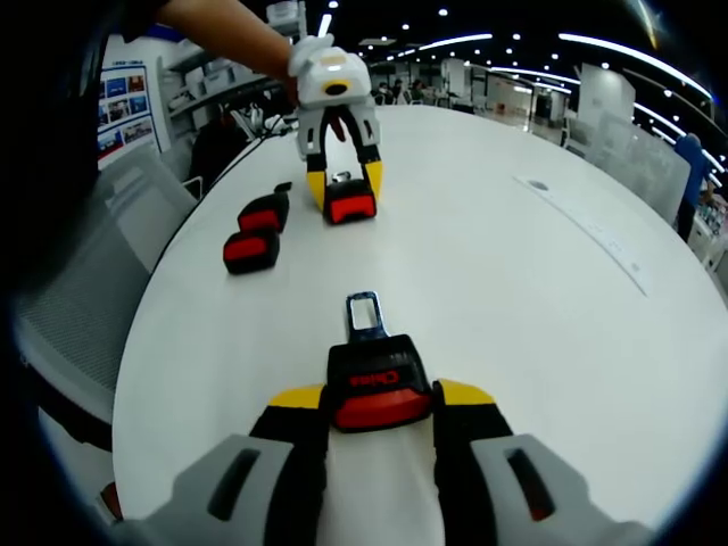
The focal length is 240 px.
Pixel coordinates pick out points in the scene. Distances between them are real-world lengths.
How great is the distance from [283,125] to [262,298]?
91.3cm

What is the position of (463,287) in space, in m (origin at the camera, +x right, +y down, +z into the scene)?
(0.070, 0.007, 0.175)

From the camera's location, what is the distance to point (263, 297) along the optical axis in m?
0.182

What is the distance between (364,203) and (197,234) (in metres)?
0.250

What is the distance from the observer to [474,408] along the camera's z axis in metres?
0.074

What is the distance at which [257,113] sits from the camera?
87.6 centimetres

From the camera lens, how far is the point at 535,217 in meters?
0.244

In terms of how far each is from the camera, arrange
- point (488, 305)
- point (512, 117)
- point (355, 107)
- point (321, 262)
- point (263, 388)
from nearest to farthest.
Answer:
1. point (263, 388)
2. point (488, 305)
3. point (321, 262)
4. point (355, 107)
5. point (512, 117)

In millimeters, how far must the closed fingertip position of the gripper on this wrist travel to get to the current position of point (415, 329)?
47

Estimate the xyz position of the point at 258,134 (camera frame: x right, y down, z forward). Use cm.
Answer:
(-53.7, -67.7, 89.2)

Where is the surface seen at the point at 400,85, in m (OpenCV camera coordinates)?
(0.728, -4.939, 4.666)

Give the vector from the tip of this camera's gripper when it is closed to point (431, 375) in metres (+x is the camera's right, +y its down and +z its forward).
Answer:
(0.031, -0.004, 0.004)

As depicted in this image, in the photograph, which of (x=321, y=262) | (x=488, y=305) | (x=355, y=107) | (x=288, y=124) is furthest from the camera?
(x=288, y=124)

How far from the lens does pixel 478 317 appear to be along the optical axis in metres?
0.155

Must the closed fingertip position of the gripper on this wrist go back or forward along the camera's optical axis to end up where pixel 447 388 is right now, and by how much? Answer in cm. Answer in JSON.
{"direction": "back", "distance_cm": 3.2}

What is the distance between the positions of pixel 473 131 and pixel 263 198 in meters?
0.710

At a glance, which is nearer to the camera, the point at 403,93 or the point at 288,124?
the point at 288,124

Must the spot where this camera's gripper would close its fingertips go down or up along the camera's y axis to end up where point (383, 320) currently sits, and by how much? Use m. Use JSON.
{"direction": "up", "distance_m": 0.033}

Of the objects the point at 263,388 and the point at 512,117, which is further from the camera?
the point at 512,117

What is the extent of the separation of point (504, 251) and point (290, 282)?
0.195 m

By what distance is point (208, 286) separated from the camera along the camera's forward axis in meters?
0.197

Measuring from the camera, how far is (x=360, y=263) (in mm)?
202

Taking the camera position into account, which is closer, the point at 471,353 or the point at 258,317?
the point at 471,353

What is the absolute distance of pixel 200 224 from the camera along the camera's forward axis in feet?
0.971

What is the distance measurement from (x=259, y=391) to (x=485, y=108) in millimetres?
6674

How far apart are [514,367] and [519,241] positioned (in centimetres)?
14.2

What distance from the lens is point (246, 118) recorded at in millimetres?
894
